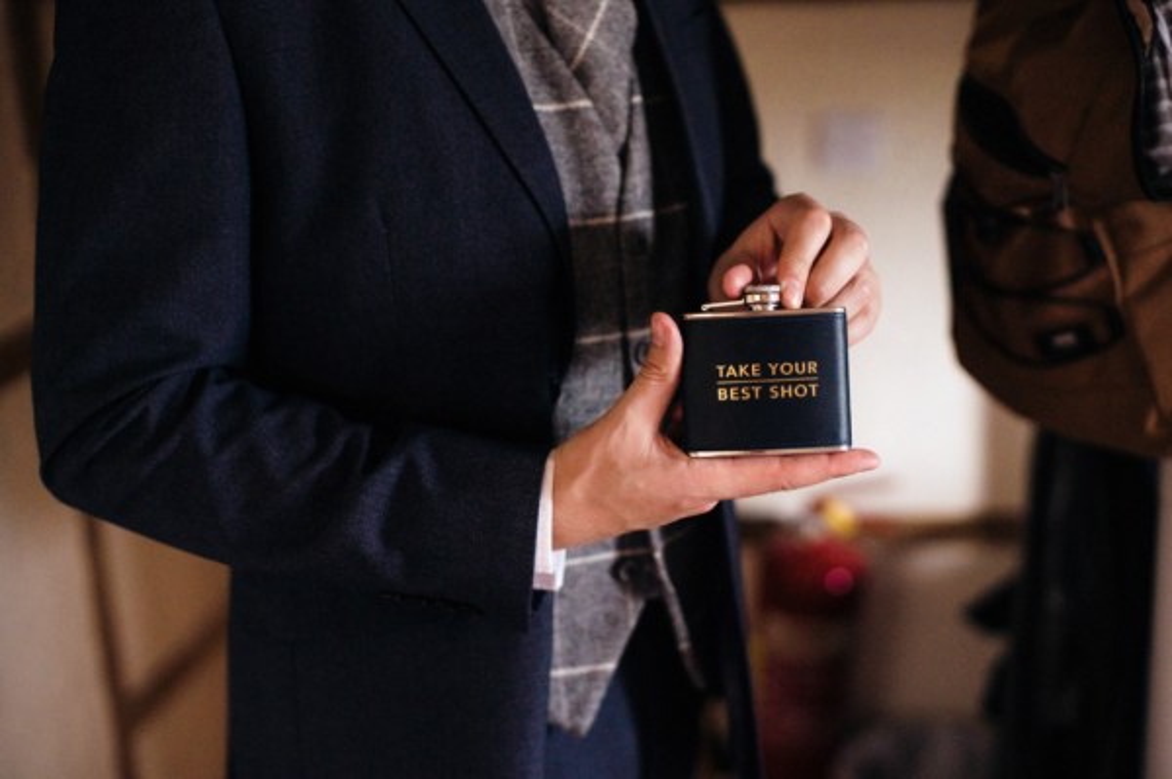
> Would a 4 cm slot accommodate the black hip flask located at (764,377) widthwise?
No.
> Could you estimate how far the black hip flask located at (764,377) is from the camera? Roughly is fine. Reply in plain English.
Estimated at 98 cm.
